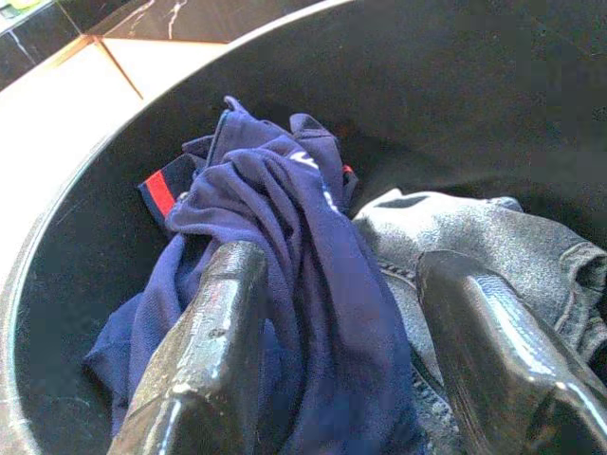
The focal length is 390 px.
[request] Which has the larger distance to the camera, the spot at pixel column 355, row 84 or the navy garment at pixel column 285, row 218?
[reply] The spot at pixel column 355, row 84.
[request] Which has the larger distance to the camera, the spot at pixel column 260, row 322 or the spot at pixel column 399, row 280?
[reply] The spot at pixel column 399, row 280.
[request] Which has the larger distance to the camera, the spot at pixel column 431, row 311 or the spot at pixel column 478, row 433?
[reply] The spot at pixel column 431, row 311.
